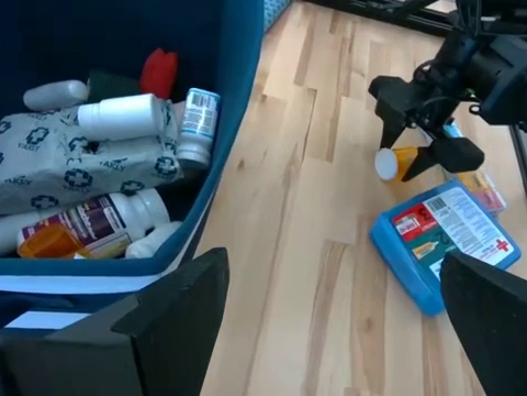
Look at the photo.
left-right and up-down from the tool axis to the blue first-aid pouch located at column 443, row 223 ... Right by 17.0cm, down by 12.6cm.
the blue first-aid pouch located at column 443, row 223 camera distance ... 45.6cm.
